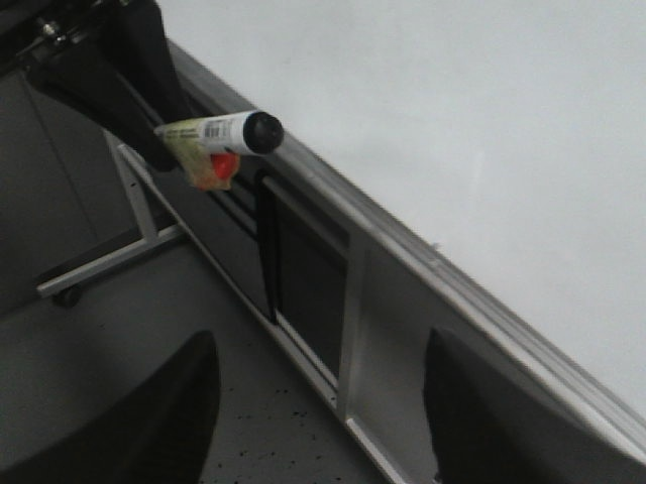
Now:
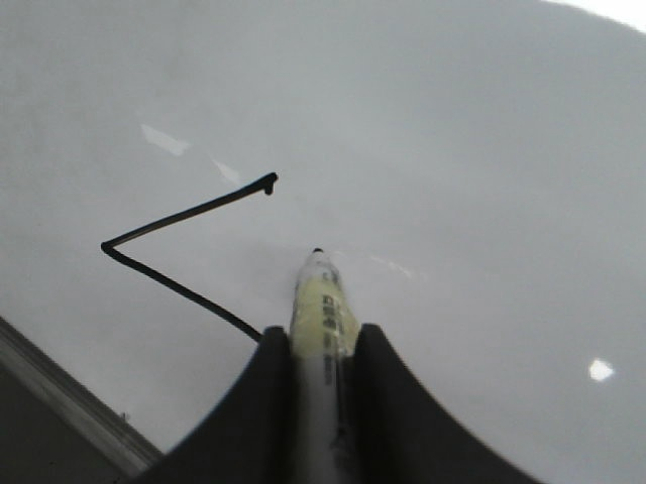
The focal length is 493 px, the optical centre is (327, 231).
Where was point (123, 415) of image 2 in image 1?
[434, 245]
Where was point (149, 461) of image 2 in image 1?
[456, 279]
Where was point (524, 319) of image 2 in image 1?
out of view
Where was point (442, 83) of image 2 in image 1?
out of view
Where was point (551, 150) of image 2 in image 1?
out of view
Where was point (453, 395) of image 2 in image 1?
out of view
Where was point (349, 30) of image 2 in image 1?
out of view
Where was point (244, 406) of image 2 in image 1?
on the gripper
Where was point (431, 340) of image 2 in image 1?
out of view
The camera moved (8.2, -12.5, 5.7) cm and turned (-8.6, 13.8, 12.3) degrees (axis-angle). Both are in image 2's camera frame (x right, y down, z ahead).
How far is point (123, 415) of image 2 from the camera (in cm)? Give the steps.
Match in image 1: (434, 245)
Lens distortion: small
Corrected for the turn = (434, 245) rotated by (8.6, -13.8, -12.3) degrees = (307, 161)
Disparity in y = 161 - 415 = -254 px
Pixels from centre = 161 - 231 = -70 px
Depth = (focal length · move down - pixels from centre · move ahead) / disparity = (493 · (-12.5) - (-70) · 5.7) / (-254) = (-6162.5 - (-399)) / (-254) = -5763.5 / (-254) = 22.7 cm
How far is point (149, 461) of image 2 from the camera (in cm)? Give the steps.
Match in image 1: (456, 279)
Lens distortion: small
Corrected for the turn = (456, 279) rotated by (8.6, -13.8, -12.3) degrees = (334, 190)
Disparity in y = 190 - 461 = -271 px
Pixels from centre = 190 - 231 = -41 px
Depth = (focal length · move down - pixels from centre · move ahead) / disparity = (493 · (-12.5) - (-41) · 5.7) / (-271) = (-6162.5 - (-233.7)) / (-271) = -5928.8 / (-271) = 21.9 cm
